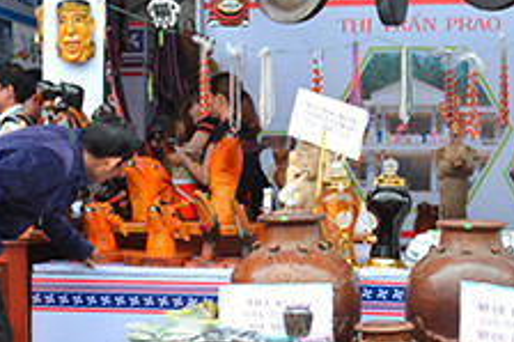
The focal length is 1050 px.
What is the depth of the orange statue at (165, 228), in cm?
548.8
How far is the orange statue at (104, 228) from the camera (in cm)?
556.2
